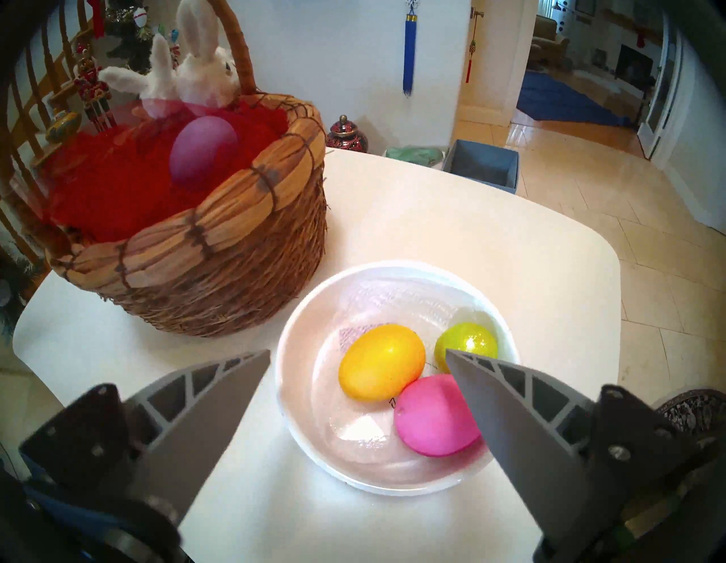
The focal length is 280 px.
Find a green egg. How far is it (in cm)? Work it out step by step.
Location: (465, 341)
Opposite edges: (434, 354), (493, 335)
Apparent span = sqrt((493 - 434)^2 + (354 - 335)^2) = 62 px
Real span: about 3.7 cm
Distance from the camera = focal length * real span / apparent span = 280 * 3.7 / 62 = 16.7 cm
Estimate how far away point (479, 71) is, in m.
2.005
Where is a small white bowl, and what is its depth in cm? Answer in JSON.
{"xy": [299, 378], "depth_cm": 16.6}
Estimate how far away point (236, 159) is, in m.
0.175
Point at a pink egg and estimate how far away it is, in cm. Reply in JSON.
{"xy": [428, 419], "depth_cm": 13.1}
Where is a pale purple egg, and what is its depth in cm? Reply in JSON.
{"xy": [205, 148], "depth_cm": 16.1}
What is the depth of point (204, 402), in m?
0.067
